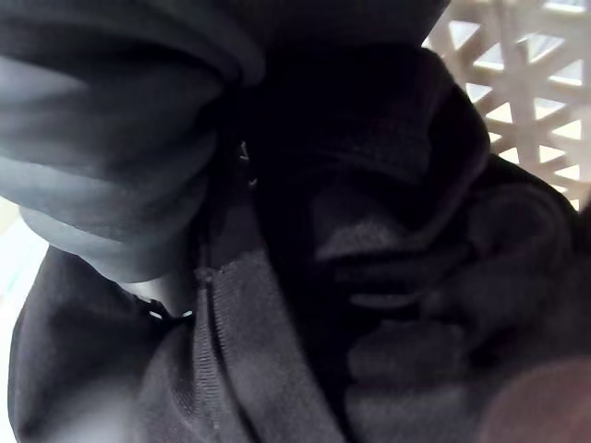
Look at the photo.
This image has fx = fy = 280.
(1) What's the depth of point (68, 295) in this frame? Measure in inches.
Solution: 3.0
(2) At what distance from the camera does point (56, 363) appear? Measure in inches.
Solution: 2.9
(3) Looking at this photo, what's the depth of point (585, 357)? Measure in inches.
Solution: 2.0
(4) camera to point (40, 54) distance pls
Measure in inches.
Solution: 1.2
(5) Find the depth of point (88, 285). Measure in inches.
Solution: 3.1
